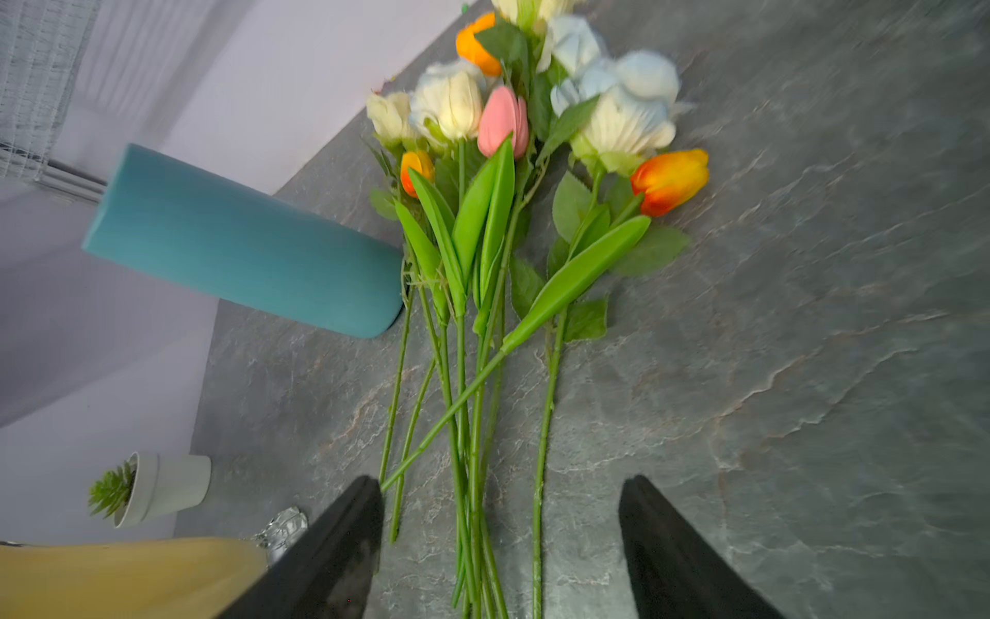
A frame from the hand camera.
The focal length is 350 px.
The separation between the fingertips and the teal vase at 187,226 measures 258mm.
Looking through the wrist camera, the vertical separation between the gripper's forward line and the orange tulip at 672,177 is 58mm up.
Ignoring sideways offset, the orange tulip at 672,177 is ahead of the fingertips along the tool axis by 153mm.
